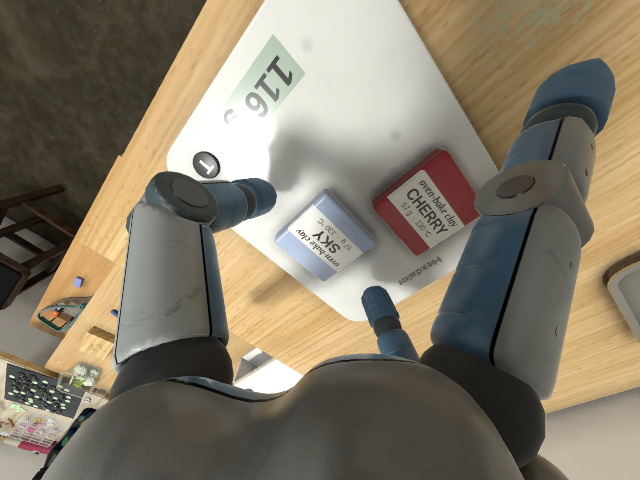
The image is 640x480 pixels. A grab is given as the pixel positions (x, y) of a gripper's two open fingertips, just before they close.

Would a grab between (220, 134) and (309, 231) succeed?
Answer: No

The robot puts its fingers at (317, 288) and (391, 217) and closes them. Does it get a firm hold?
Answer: No

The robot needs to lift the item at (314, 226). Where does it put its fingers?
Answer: [[292, 186], [361, 266]]

